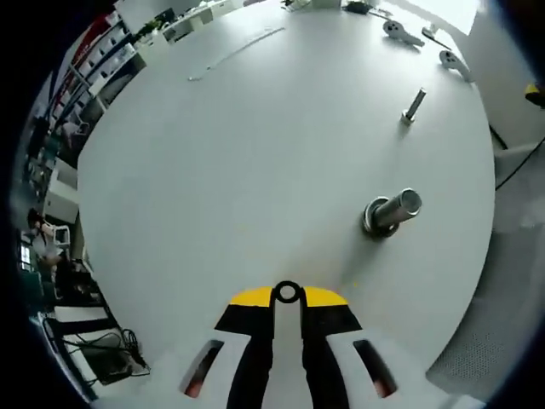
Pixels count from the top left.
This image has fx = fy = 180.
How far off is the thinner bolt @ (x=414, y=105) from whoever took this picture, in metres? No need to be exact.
Approximately 0.15 m.

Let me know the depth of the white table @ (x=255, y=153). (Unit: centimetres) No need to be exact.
The white table @ (x=255, y=153) sits about 20 cm away.

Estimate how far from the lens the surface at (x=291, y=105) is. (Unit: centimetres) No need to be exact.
About 21 cm.

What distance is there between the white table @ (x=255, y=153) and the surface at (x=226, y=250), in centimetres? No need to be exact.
They're about 11 cm apart.

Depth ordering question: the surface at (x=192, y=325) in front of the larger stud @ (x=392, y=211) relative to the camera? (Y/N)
N

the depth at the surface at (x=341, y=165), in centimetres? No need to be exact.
Approximately 18 cm.

